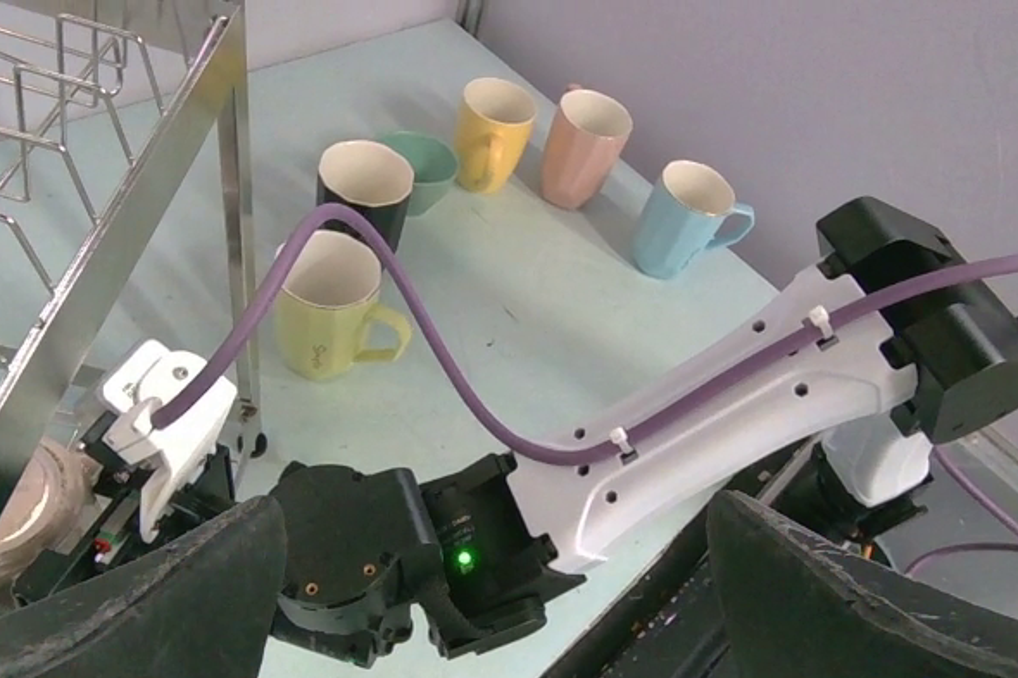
> Is the x-value of the beige mug at (330, 309) larger than that of the pale pink mug at (584, 142) in the image?
no
> If we keep only the pixel columns to the right of the light blue cup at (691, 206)'s center, is the beige mug at (330, 309)'s center kept?
no
> Which half of the photo could be discarded by mistake without losing the light blue cup, right or left?
left
